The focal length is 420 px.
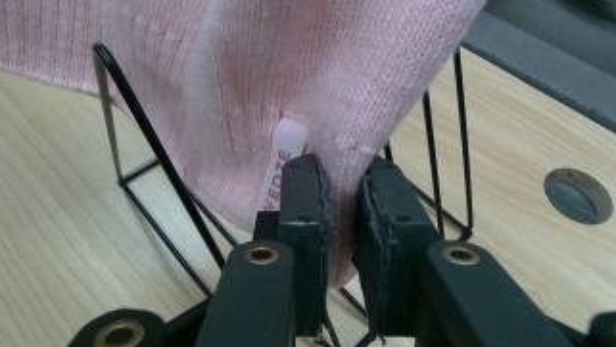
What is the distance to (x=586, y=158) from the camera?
334mm

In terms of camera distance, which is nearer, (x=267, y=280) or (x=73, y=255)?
(x=267, y=280)

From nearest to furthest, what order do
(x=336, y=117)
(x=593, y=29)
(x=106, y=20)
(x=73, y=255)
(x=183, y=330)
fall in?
1. (x=183, y=330)
2. (x=336, y=117)
3. (x=106, y=20)
4. (x=73, y=255)
5. (x=593, y=29)

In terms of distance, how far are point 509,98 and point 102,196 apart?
33.9 centimetres

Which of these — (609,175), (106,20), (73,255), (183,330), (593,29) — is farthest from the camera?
(593,29)

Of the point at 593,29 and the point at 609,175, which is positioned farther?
the point at 593,29

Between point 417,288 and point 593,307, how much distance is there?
250 mm

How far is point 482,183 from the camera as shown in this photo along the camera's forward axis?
313 mm

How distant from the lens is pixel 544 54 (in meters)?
1.32

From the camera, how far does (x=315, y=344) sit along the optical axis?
241 mm

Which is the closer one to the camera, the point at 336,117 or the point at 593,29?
the point at 336,117

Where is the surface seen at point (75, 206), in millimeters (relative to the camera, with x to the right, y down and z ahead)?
(-158, 22, 280)

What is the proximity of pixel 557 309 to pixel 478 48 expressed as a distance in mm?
1233

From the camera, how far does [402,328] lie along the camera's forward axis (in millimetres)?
84

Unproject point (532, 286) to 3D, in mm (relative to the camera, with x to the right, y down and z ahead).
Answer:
(144, 72, 269)

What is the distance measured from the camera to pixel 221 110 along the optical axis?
0.13 meters

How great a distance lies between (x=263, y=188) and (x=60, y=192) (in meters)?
0.21

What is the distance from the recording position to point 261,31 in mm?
108

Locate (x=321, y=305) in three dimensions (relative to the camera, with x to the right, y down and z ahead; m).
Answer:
(0.003, 0.026, 0.082)

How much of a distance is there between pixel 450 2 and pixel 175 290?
0.23 meters

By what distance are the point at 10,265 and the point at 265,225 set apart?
24.5cm

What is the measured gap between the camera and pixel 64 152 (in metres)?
0.30

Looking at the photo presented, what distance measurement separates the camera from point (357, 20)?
93mm
